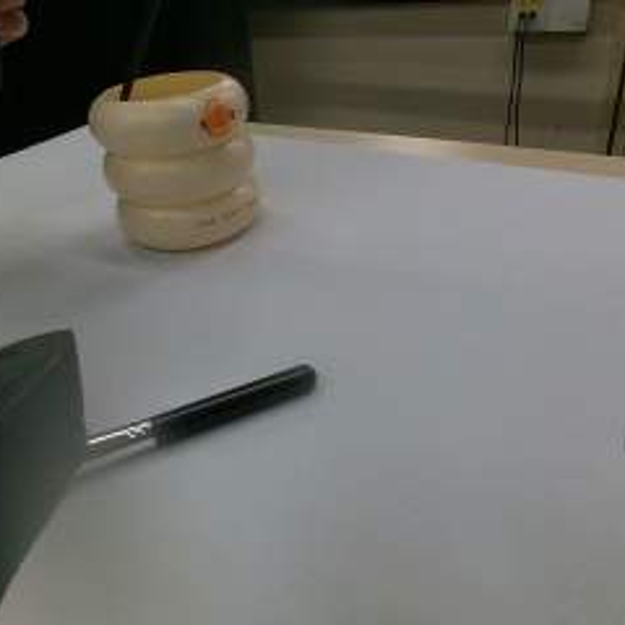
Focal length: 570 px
<question>Planning a pinch grasp on the cream holder at <178, 160>: how wide is it in centimetres? Format: JSON</question>
<answer>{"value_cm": 10}</answer>
